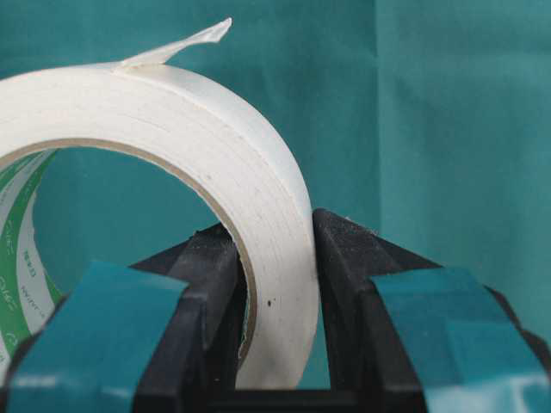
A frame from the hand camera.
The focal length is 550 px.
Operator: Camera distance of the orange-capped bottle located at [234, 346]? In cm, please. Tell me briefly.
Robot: I don't see an orange-capped bottle.
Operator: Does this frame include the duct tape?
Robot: yes
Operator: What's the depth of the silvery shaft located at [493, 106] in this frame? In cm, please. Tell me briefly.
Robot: I'd need a view that shows the silvery shaft, and this one doesn't.
